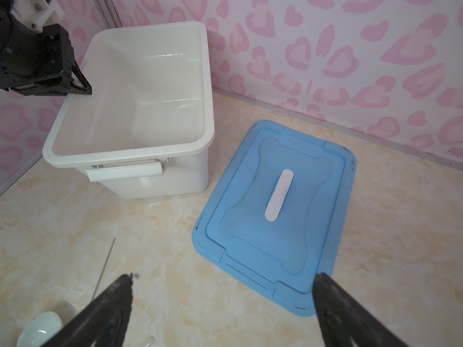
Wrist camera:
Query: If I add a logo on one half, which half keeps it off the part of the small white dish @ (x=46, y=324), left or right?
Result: right
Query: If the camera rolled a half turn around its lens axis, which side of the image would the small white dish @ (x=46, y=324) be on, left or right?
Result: right
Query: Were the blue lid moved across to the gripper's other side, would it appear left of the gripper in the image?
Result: yes
